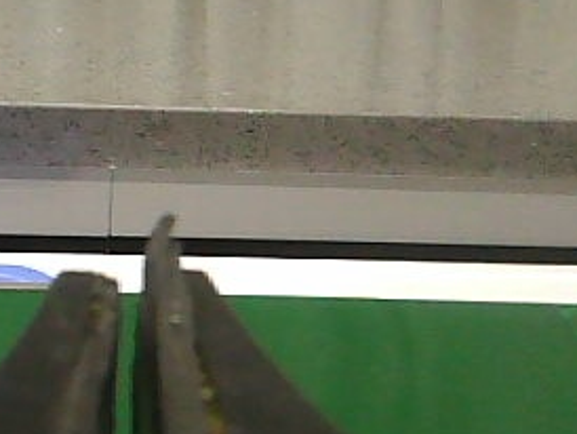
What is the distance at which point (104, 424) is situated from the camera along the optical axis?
3.86 inches

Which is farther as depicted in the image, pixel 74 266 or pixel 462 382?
pixel 74 266

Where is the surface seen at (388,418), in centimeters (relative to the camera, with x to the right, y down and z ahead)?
(3.4, 7.0, 38.7)

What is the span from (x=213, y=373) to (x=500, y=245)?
0.604m

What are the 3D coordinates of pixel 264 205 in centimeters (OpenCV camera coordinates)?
(-1.5, -0.7, 64.3)

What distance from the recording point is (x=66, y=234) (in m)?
0.633

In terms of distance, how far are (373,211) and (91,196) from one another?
0.573 ft

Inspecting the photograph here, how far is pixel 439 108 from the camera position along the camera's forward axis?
0.643 meters

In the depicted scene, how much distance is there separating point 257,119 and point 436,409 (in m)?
0.264

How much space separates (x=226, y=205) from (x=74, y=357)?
545 mm

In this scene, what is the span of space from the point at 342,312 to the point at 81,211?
9.13 inches

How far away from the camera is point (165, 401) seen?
9.1cm

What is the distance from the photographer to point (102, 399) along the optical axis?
93 mm

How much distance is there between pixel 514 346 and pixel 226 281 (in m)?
0.212

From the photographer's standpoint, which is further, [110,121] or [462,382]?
[110,121]

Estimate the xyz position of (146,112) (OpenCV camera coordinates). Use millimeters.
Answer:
(-83, -61, 603)

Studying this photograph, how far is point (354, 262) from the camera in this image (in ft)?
2.138

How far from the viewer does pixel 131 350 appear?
10.81 inches

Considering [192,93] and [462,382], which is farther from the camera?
[192,93]

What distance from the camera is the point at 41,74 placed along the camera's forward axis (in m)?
0.653

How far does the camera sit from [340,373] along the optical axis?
410 mm
